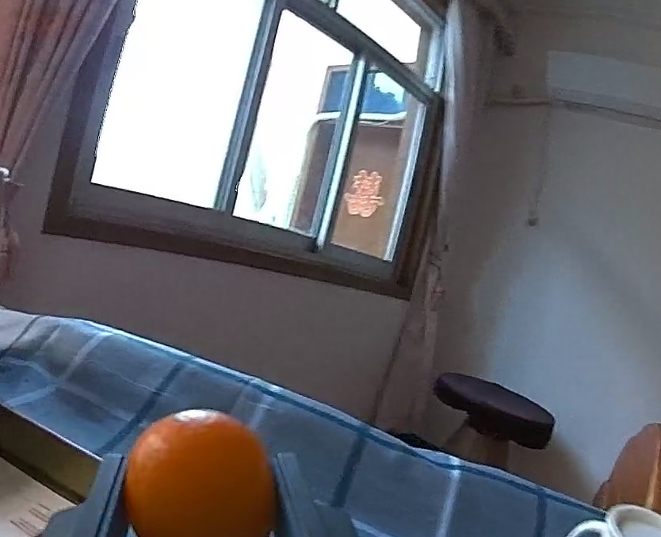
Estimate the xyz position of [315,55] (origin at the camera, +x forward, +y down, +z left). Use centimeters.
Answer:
(185.6, -86.5, 1.6)

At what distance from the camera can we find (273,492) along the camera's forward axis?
9.6 cm

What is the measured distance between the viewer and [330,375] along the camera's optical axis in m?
2.182

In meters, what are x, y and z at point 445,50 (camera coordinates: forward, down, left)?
(2.416, -1.179, -0.683)

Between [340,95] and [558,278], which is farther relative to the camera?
[558,278]

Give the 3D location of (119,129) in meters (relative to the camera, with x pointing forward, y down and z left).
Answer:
(1.298, -0.430, 0.594)

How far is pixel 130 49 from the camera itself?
1257mm

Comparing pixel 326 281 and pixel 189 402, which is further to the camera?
pixel 326 281

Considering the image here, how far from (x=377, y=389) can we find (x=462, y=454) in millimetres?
643

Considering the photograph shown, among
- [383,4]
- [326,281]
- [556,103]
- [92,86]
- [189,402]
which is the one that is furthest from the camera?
[556,103]

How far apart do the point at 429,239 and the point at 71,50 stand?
1.981m

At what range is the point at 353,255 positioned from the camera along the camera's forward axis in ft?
7.318

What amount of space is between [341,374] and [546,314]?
3.744ft

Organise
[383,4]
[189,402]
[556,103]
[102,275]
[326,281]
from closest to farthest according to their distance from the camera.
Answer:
[189,402] → [102,275] → [326,281] → [383,4] → [556,103]

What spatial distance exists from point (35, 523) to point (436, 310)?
242.9 cm

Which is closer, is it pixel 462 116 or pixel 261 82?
pixel 261 82

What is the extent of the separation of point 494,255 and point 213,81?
1.768 m

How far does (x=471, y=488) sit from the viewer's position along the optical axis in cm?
42.0

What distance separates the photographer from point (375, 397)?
254.8 centimetres

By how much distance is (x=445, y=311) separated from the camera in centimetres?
274.6

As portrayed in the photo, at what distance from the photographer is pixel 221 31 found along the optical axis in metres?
1.496

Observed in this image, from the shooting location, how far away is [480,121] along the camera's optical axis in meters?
2.729

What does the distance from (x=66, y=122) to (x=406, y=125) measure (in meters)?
1.784
